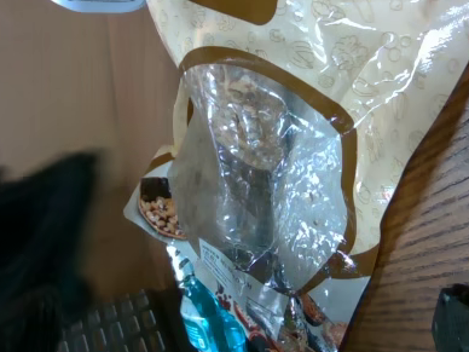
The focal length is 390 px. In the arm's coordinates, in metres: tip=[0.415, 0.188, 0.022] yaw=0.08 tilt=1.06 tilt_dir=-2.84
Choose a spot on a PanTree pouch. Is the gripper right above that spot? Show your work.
PanTree pouch: at (320, 34)
Going straight down, the gripper lands at: (370, 245)
Gap right in the image ≈ -0.024 m
Gap up in the image ≈ 0.053 m
Image right, in the arm's axes = (cos(yaw), sin(yaw)) = (cos(0.08), sin(0.08)) = (0.997, 0.080)
Image up, in the arm's axes = (-sin(yaw), cos(yaw)) = (-0.080, 0.997)
Move = gap right × image right + gap up × image up = -0.024 × (0.997, 0.080) + 0.053 × (-0.080, 0.997) = (-0.028, 0.051) m
New position = tip + move = (0.415, 0.188) + (-0.028, 0.051) = (0.387, 0.239) m
Length of the move = √((-0.028)² + 0.051²) = 0.058 m
Lined up (within 0.02 m)? 0.058 ≥ 0.02, so no
